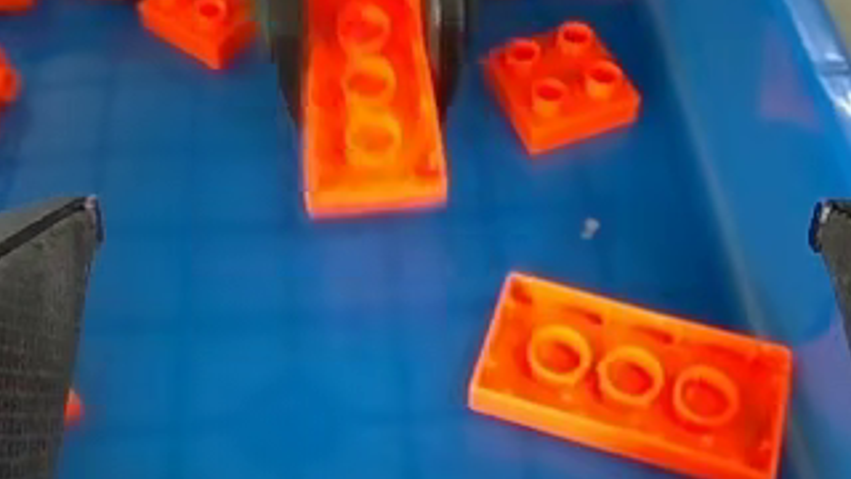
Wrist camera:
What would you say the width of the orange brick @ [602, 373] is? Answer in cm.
About 2.9 cm.

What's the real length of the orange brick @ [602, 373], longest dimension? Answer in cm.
About 5.9 cm.

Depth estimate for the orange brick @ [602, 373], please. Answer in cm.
About 20.8 cm.

